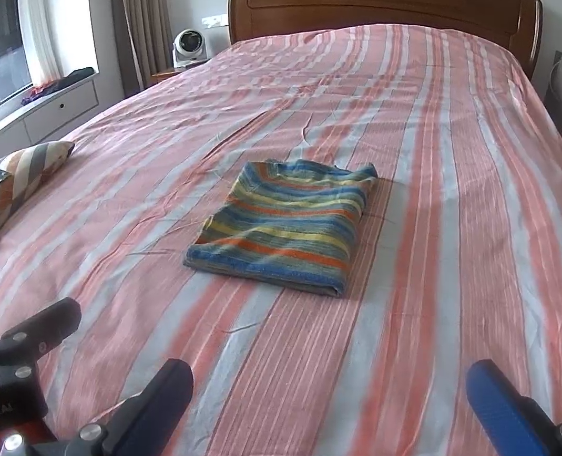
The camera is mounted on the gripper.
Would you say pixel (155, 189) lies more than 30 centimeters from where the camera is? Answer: Yes.
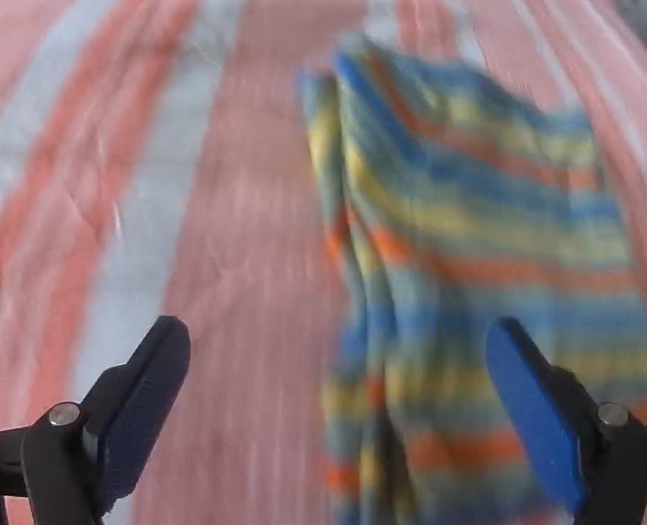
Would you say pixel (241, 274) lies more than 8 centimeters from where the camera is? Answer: Yes.
